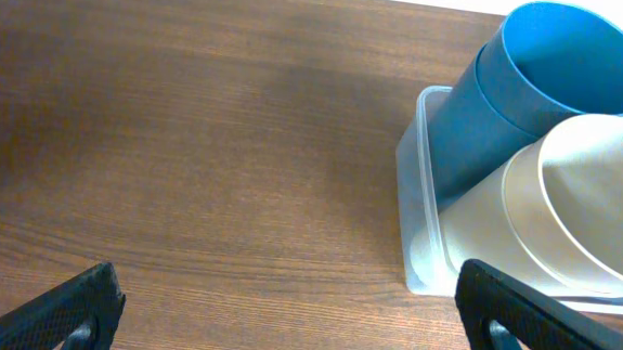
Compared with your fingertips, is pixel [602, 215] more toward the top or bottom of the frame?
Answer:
top
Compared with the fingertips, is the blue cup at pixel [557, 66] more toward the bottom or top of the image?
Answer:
top
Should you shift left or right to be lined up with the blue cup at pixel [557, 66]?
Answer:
right
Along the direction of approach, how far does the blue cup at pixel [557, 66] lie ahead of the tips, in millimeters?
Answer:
197
